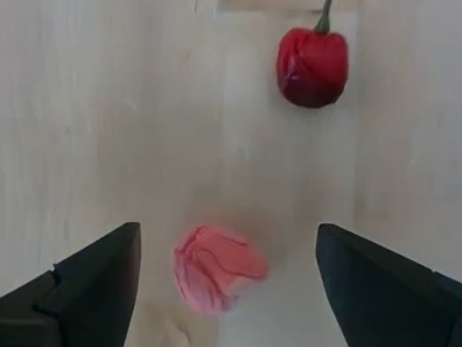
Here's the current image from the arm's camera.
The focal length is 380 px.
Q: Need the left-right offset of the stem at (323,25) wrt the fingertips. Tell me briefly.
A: For the stem at (323,25): 2.9 centimeters to the right.
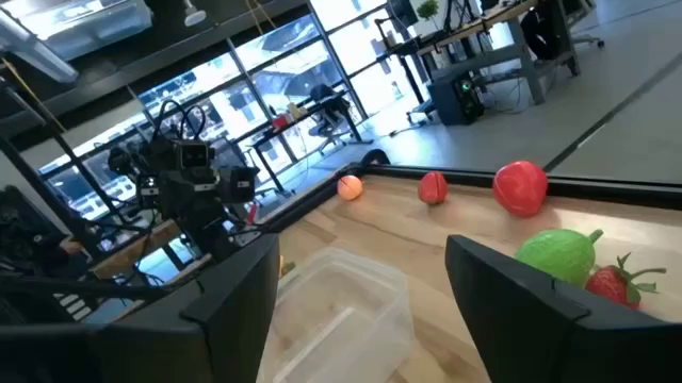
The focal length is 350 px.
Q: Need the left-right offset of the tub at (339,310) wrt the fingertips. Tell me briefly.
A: For the tub at (339,310): 1.1 centimeters to the left.
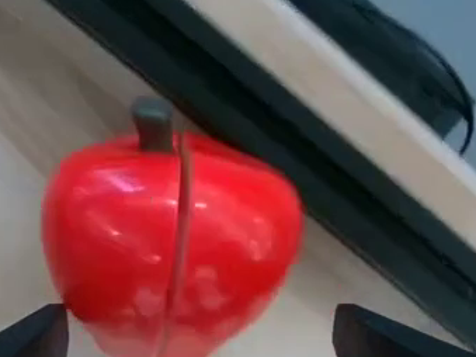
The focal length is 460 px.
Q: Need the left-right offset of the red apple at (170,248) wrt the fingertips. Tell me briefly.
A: For the red apple at (170,248): 1.1 centimeters to the left.
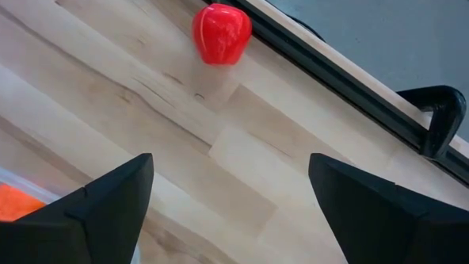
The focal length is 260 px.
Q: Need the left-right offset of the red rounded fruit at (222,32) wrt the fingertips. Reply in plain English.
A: For the red rounded fruit at (222,32): 0.4 centimeters to the left.
